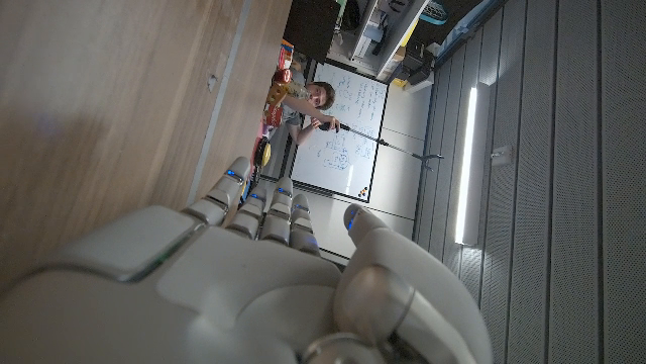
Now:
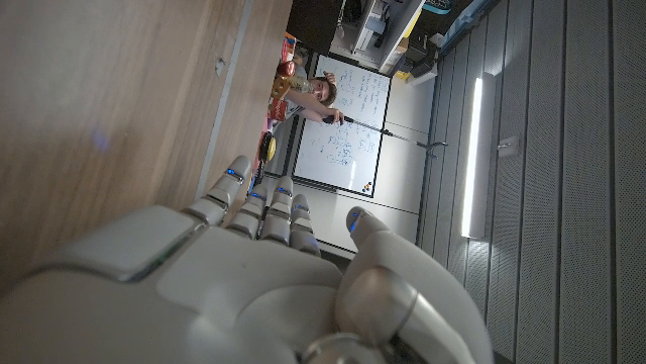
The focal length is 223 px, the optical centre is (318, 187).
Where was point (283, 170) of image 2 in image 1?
[280, 173]
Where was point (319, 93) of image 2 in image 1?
[317, 98]
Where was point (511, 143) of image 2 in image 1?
[504, 152]
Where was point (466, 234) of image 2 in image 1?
[460, 240]
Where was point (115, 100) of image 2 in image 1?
[111, 122]
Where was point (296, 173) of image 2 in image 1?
[293, 177]
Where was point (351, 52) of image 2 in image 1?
[349, 58]
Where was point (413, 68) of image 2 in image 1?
[410, 76]
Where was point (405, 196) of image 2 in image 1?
[400, 202]
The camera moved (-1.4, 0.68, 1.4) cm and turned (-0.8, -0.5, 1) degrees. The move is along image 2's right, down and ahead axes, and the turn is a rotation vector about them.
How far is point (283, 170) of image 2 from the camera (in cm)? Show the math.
In image 1: (280, 173)
Lens distortion: small
Corrected for the turn = (280, 173) rotated by (0.8, 0.5, -1) degrees = (282, 171)
Parallax in x = 282 - 283 = -1 px, too small to triangulate
Estimated depth: about 203.6 cm
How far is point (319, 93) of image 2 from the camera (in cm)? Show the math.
In image 1: (317, 98)
Lens distortion: small, but non-square pixels can throw off triangulation
Estimated depth: about 164.4 cm
